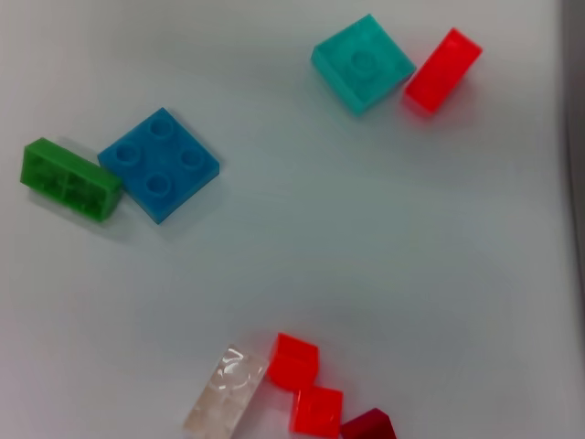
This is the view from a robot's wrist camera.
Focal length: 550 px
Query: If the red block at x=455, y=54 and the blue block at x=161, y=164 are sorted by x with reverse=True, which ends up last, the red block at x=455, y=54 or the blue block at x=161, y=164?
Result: The blue block.
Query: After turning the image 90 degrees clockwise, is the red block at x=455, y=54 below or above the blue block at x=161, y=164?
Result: Below.
